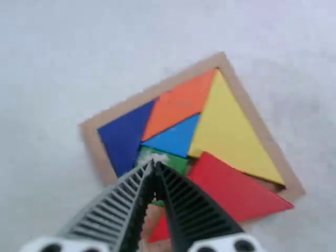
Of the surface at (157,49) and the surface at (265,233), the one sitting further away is the surface at (157,49).
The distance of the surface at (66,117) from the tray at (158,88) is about 0.080 m.
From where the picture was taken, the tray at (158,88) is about 0.187 m away.
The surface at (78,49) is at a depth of 0.206 m.
